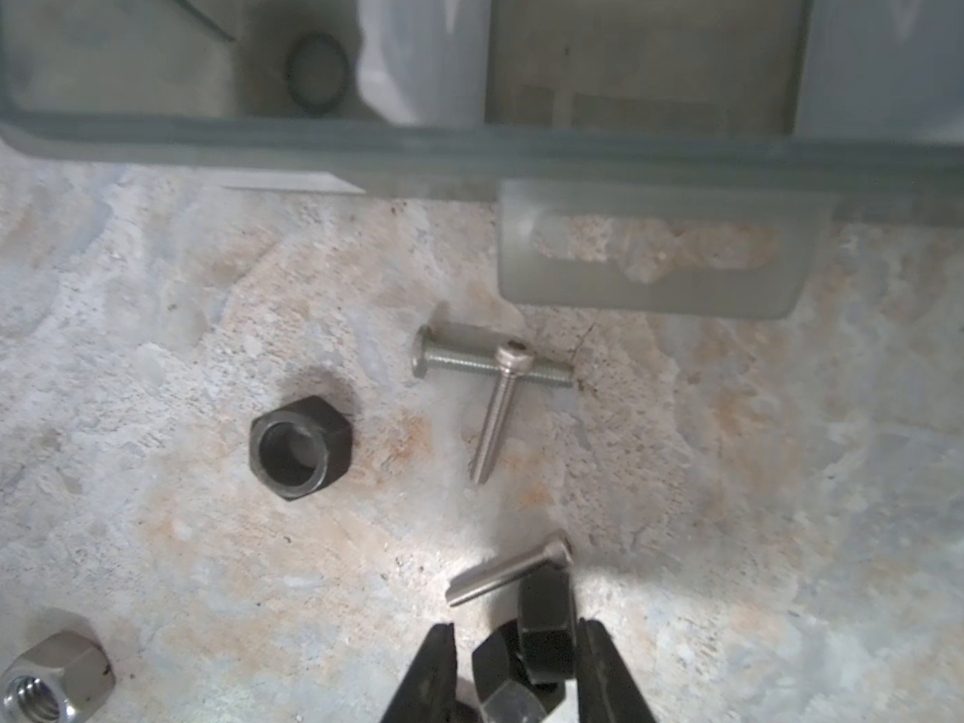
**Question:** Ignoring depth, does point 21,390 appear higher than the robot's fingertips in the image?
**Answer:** Yes.

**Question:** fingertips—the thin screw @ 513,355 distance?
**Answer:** 5.7 cm, roughly.

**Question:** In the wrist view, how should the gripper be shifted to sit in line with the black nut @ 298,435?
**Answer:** Jog 5.1 cm left and 2.6 cm up.

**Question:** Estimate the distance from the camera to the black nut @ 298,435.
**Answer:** Its depth is about 11.2 cm.

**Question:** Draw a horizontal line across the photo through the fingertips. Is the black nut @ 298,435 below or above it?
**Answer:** In the photo, the black nut @ 298,435 is above the fingertips.

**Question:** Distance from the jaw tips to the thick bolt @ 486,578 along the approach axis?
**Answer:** 2.4 cm from the fingertips.

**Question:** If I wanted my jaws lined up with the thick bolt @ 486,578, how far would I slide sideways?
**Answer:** Maybe 0.6 cm left.

